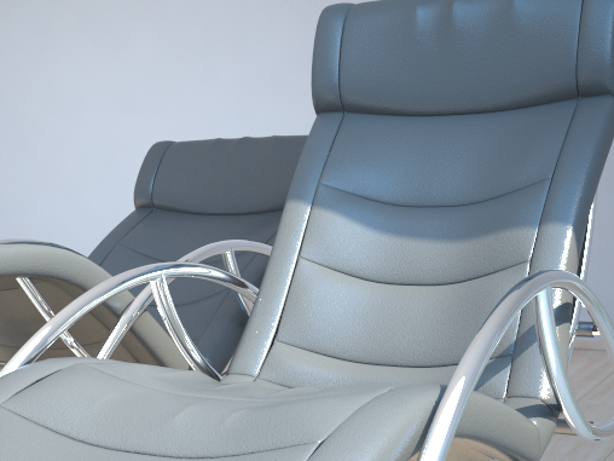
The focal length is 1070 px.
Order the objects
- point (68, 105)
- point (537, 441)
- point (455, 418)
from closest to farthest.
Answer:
point (455, 418), point (537, 441), point (68, 105)

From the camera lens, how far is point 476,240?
2227 mm

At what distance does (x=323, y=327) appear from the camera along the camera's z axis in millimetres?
2253

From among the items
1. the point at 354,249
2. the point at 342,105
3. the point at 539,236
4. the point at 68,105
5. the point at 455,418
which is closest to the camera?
the point at 455,418

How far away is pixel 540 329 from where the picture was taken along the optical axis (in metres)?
1.77

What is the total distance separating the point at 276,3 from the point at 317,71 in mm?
2896

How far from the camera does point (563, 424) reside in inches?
87.2

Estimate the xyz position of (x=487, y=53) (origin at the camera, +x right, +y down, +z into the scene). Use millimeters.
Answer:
(403, -393, 2438)

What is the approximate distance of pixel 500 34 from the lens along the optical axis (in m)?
2.43

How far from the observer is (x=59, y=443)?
1464 millimetres

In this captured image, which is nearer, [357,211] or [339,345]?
[339,345]

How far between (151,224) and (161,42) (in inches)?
98.5

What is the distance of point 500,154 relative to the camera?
2341mm

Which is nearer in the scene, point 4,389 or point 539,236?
point 4,389

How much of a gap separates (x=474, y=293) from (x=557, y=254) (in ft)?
0.59

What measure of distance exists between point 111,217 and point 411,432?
15.8ft

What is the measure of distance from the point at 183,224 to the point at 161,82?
2.48 m

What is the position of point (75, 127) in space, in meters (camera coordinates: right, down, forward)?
(-1.31, -0.58, 6.05)

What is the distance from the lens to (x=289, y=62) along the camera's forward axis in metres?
5.38

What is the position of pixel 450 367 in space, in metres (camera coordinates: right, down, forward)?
(0.28, 0.27, 2.09)

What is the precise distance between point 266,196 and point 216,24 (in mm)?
2432

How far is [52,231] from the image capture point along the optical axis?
618 centimetres

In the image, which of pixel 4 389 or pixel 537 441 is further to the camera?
pixel 537 441
